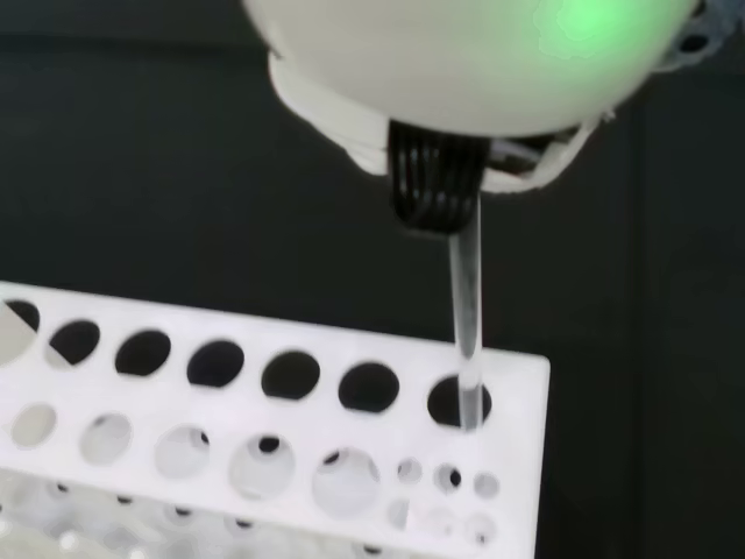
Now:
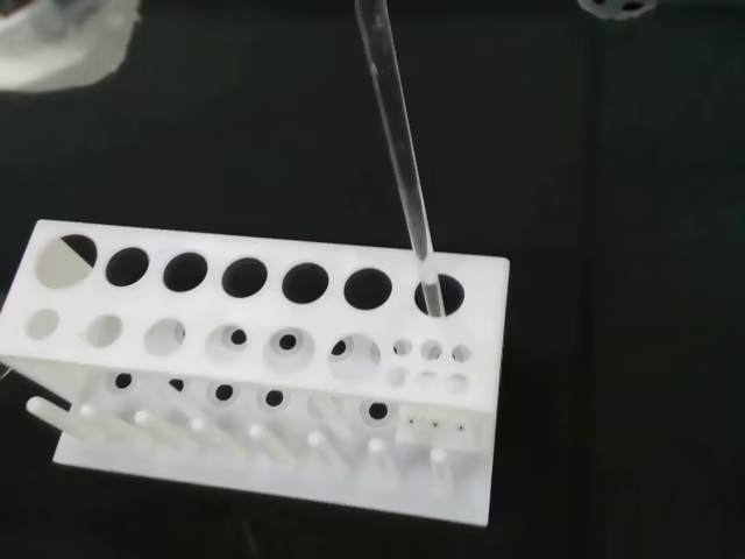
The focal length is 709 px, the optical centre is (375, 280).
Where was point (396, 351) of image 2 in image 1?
[400, 475]
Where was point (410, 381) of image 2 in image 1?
[417, 520]
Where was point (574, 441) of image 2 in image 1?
out of view
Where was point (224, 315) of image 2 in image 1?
[183, 412]
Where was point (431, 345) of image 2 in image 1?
[446, 470]
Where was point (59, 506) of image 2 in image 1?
out of view
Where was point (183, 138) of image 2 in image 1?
[174, 193]
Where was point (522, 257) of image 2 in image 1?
[560, 352]
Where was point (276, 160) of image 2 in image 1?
[277, 222]
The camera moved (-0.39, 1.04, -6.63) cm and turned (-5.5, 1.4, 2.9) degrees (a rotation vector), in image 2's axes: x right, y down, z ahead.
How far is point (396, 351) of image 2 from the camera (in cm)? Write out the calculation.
Same point in image 1: (400, 475)
Lens distortion: small
With the camera's turn undone = (400, 475) rotated by (5.5, -1.4, -2.9) degrees = (390, 402)
Shift in y = 402 − 351 = 51 px
Pixels from centre = 402 − 280 = 122 px
Depth = (focal length × move down − pixels from centre × move ahead) ÷ shift = (709 × 1.04 − 122 × (-6.63)) ÷ 51 = (737.36 − (-808.86)) ÷ 51 = 1546.22 ÷ 51 = 30.3 cm
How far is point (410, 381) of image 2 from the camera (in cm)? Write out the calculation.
Same point in image 1: (417, 520)
Lens distortion: small
With the camera's turn undone = (417, 520) rotated by (5.5, -1.4, -2.9) degrees = (409, 444)
Shift in y = 444 − 381 = 63 px
Pixels from centre = 444 − 280 = 164 px
Depth = (focal length × move down − pixels from centre × move ahead) ÷ shift = (709 × 1.04 − 164 × (-6.63)) ÷ 63 = (737.36 − (-1087.32)) ÷ 63 = 1824.68 ÷ 63 = 29.0 cm
